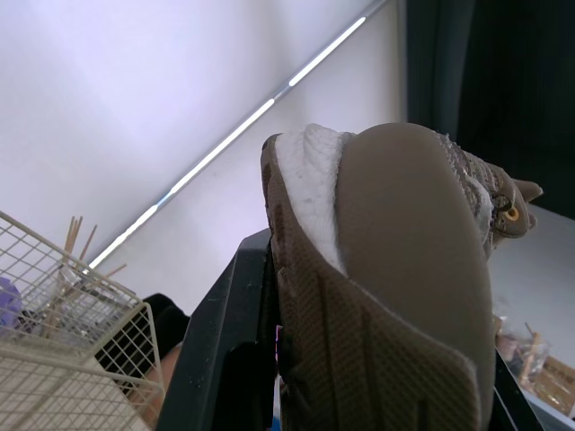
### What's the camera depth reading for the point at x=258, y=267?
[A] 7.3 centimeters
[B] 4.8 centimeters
A

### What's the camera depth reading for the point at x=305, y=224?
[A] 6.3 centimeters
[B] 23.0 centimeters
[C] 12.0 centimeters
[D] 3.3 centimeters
A

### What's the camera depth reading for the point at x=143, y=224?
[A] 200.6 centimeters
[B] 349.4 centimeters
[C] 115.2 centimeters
C

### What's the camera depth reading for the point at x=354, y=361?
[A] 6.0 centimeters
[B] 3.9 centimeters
A

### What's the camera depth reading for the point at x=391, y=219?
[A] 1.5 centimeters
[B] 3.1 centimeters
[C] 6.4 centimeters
C

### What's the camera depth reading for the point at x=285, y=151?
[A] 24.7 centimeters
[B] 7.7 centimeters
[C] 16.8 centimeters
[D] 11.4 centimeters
B

